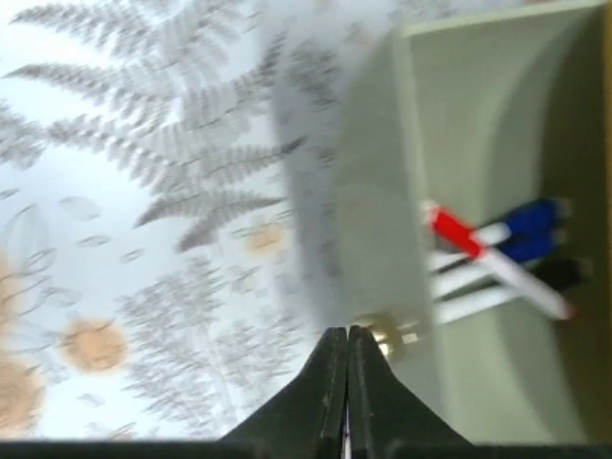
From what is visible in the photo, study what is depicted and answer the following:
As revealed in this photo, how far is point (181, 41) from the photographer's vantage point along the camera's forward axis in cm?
23.6

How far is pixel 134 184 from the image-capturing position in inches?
9.31

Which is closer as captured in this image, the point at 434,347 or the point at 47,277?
the point at 434,347

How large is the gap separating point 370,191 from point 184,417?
13.2 cm

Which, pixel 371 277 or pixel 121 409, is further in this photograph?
pixel 121 409

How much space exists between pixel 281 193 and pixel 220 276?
44 mm

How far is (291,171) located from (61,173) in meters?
0.090

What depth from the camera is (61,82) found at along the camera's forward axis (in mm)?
222

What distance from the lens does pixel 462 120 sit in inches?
10.17

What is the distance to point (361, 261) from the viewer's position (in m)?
0.226

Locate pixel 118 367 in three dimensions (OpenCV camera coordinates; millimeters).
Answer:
(-75, 56, 244)

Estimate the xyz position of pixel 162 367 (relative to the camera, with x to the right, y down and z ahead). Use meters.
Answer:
(-0.060, 0.058, 0.251)

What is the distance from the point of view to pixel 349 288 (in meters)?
0.242

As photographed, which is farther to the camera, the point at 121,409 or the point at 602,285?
the point at 602,285

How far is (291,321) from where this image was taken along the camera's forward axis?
27.2 centimetres

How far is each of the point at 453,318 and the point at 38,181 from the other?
18.7cm

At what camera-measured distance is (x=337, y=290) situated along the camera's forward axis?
0.915 ft

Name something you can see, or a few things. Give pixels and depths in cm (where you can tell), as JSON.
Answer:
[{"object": "open drawer", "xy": [474, 153], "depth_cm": 27.3}, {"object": "small gold knob", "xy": [391, 338]}]
